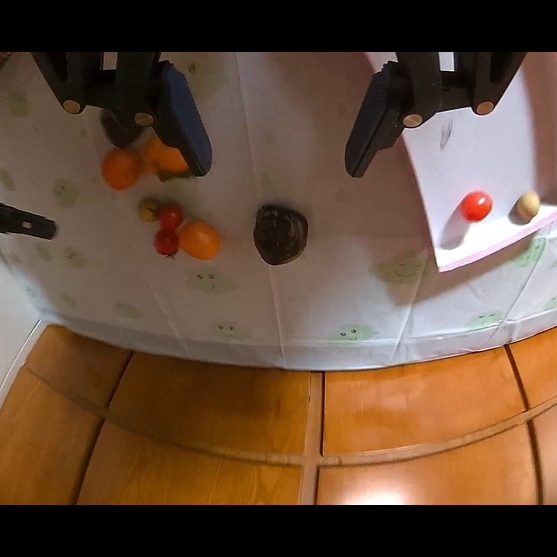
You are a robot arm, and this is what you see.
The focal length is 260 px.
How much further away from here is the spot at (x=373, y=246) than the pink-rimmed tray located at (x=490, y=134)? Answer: around 9.9 cm
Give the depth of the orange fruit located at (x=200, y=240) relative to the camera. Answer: around 23.4 cm
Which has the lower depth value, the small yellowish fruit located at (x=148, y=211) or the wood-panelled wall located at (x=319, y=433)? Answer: the small yellowish fruit
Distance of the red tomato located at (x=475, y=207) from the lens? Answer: around 17.1 cm
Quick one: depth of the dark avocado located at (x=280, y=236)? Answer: around 21.4 cm
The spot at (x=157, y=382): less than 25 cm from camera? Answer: no
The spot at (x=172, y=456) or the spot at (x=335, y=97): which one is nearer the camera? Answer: the spot at (x=335, y=97)
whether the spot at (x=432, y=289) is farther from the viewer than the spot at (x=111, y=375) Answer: no
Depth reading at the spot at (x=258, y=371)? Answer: around 44.4 cm
